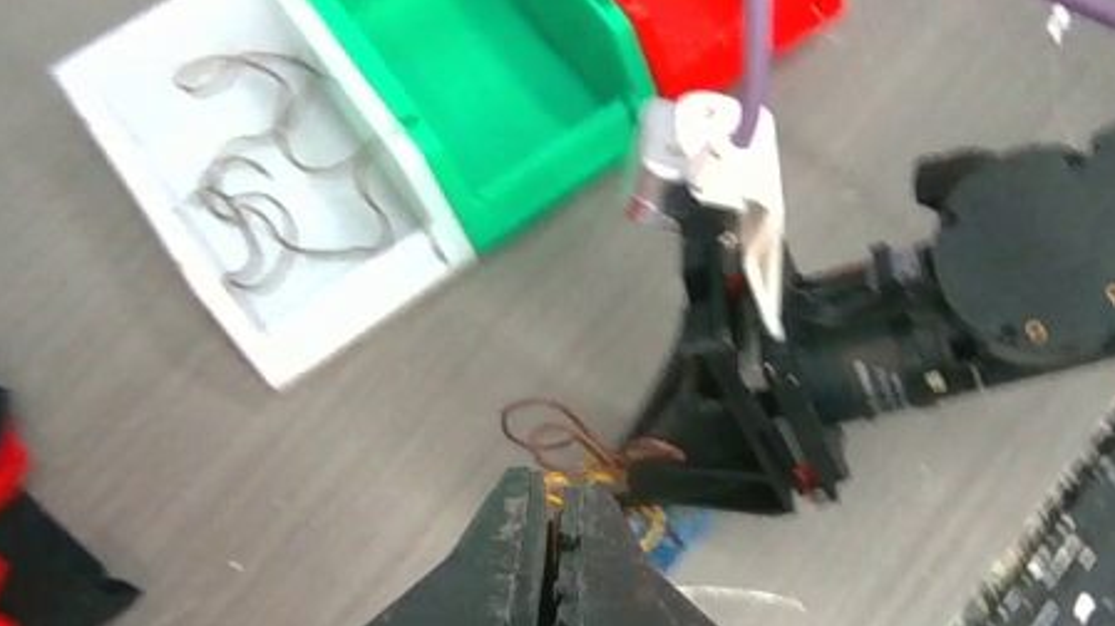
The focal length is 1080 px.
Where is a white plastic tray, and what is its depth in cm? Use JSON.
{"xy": [319, 304], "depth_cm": 52.0}
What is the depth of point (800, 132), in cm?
59.2
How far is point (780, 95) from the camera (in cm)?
59.8
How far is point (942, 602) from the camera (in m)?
0.528
